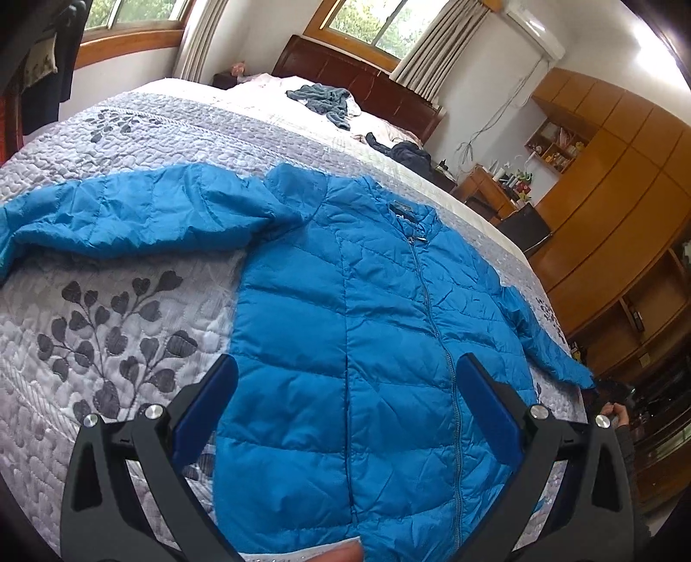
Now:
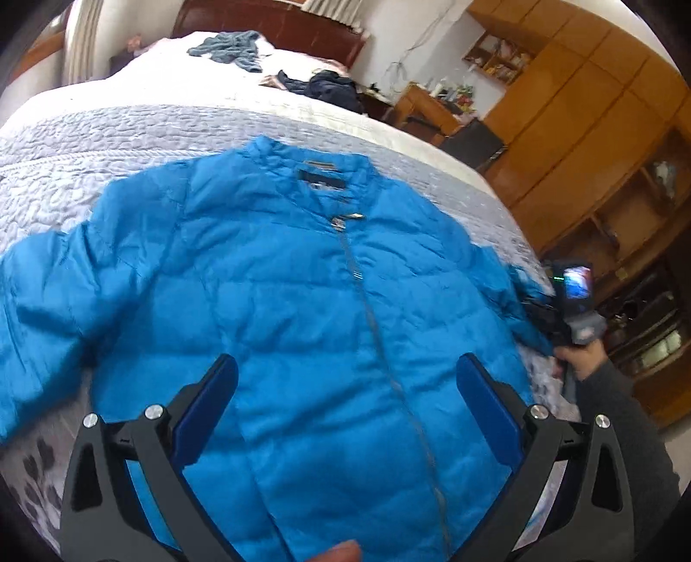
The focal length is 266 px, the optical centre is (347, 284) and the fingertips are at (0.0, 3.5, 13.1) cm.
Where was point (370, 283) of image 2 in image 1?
[426, 274]
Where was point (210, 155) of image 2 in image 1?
[336, 176]
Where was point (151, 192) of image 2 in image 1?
[308, 179]
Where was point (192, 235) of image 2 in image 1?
[330, 212]
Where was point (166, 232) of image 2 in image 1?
[317, 203]
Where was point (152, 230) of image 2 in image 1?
[308, 199]
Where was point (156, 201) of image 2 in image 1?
[311, 185]
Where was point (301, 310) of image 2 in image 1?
[386, 269]
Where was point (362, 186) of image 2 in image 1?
[428, 225]
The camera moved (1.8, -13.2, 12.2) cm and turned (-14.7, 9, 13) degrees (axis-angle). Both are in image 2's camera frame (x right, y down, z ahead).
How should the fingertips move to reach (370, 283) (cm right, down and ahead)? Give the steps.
Match in image 1: (426, 274)
Lens distortion: small
Corrected for the turn = (426, 274) rotated by (14.7, -9, -13) degrees = (373, 192)
Disparity in y = 192 − 283 = -91 px
Pixels from centre = 192 − 284 = -92 px
Depth = (focal length × move down − pixels from centre × move ahead) ÷ disparity = (266 × (-13.2) − (-92) × 12.2) ÷ (-91) = (-3511.2 − (-1122.4)) ÷ (-91) = -2388.8 ÷ (-91) = 26.3 cm
Right of the camera = (x − centre x) × depth ÷ focal length = (370 − 347) × 26.3 ÷ 266 = 2.3 cm
Down from the camera = (y − centre y) × depth ÷ focal length = (283 − 284) × 26.3 ÷ 266 = -0.1 cm
Offset = (right, down, depth) − fingertips = (2.3, -0.1, 26.3) − (0.0, 3.5, 13.1) = (2.3, -3.6, 13.2) cm
Would closing now pinch that exact spot? no
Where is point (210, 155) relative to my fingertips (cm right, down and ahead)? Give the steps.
Match in image 1: (336, 176)
Lens distortion: too large to triangulate
Depth ≈ 24.4 cm
Right of the camera ≈ -15.5 cm
Down from the camera ≈ -14.5 cm
Offset = (right, down, depth) − fingertips = (-15.5, -14.5, 24.4) − (0.0, 3.5, 13.1) = (-15.5, -18.0, 11.3) cm
Would closing now pinch that exact spot? no
